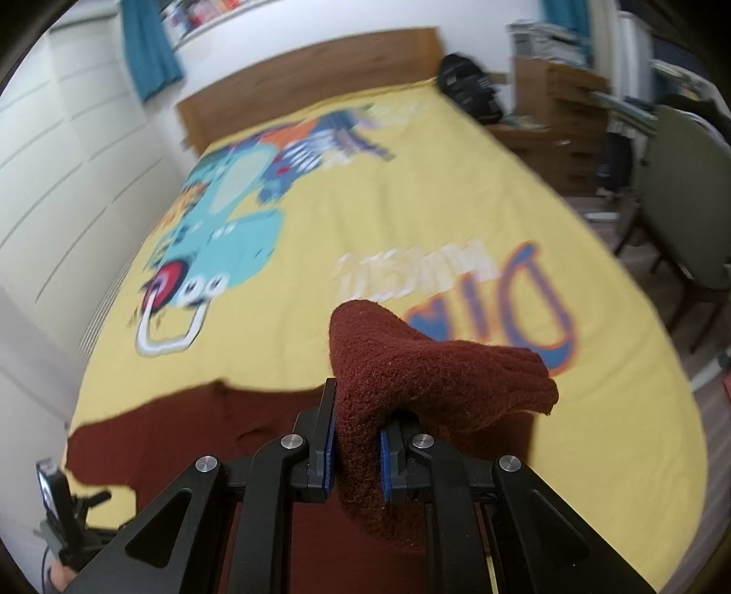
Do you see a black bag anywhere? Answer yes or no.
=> Yes.
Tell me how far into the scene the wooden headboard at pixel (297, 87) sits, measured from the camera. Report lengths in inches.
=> 45.2
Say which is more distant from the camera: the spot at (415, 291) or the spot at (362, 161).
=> spot at (362, 161)
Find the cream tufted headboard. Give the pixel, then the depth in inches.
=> Cream tufted headboard not visible.
